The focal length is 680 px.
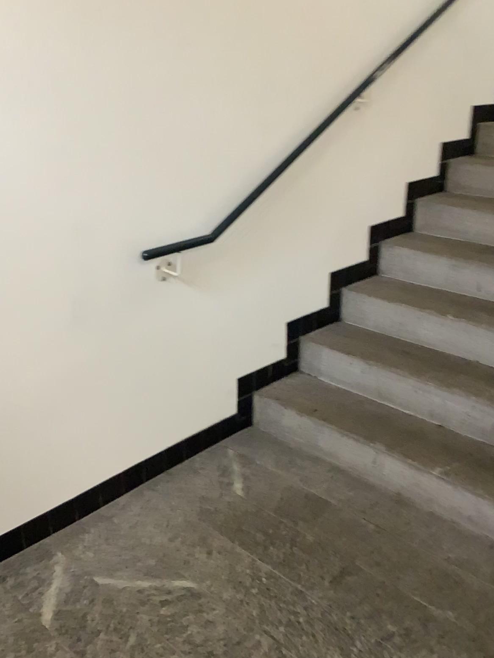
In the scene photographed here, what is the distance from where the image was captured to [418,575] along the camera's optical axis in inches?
81.7

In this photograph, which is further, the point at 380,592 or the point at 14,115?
the point at 380,592

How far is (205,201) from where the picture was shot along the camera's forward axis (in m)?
2.40

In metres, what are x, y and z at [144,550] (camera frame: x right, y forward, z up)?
(-0.33, 2.17, -0.71)

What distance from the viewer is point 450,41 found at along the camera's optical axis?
3.35m

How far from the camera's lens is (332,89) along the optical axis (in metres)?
2.77

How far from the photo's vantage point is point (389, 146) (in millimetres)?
3212

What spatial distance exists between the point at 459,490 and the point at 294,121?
1486 mm

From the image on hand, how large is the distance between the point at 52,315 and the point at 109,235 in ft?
1.01

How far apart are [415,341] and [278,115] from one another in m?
1.11

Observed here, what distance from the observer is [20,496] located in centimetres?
213

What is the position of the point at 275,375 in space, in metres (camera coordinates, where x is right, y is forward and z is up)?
(0.12, 2.94, -0.20)

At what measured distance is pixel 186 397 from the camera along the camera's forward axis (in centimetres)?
260

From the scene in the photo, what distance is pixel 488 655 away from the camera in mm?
1807

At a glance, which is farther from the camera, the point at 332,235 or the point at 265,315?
the point at 332,235

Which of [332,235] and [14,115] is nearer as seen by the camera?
[14,115]

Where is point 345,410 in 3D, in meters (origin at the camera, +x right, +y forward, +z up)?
(0.39, 2.73, -0.33)

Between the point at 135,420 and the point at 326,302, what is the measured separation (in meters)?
1.14

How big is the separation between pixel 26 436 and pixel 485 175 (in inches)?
104

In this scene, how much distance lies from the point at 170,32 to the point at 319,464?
163 centimetres

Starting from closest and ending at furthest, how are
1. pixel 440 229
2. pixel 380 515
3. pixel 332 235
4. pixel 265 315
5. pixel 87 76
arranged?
pixel 87 76, pixel 380 515, pixel 265 315, pixel 332 235, pixel 440 229

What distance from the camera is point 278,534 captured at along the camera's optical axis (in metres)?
2.25

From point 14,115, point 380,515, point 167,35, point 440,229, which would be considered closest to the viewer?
point 14,115
